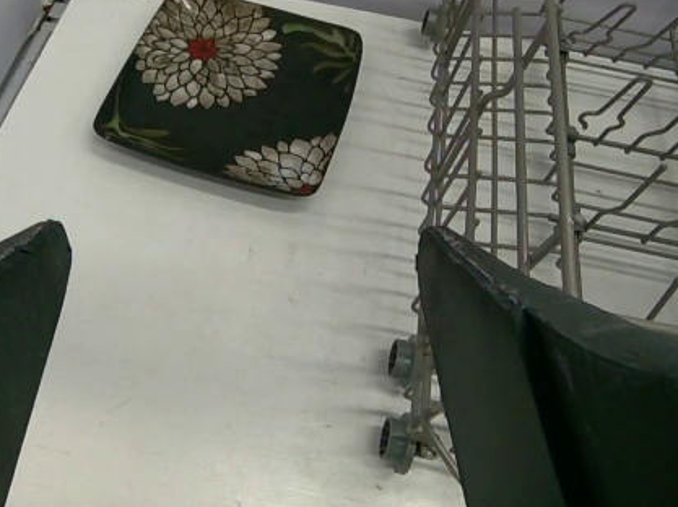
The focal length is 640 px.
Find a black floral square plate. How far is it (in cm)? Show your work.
Position in the image: (233, 88)
Endpoints: (126, 60), (344, 119)
Apparent size = √((344 - 126)² + (119 - 60)²) = 226 px
Physical size ≈ 19.5 cm
Depth = focal length × physical size / apparent size = 640 × 19.5 / 226 = 55.2 cm
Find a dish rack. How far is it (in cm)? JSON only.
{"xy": [605, 127], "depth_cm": 56.5}
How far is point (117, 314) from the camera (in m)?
0.450
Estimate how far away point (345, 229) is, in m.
0.500
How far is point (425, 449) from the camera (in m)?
0.387
